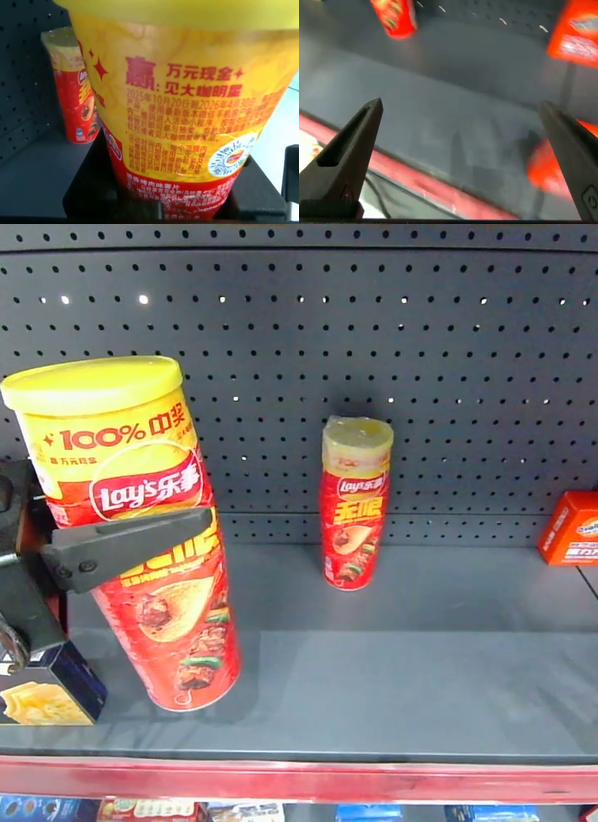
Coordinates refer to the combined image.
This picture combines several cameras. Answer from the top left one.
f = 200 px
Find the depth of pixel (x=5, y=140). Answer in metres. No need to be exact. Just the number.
0.31
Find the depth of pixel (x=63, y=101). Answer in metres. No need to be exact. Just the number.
0.32
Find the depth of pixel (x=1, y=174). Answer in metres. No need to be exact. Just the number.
0.31
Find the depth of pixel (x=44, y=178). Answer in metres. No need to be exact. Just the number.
0.32
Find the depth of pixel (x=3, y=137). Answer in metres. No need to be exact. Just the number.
0.31
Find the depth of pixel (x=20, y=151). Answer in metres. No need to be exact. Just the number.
0.35
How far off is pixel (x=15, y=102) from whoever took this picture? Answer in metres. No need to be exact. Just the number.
0.31
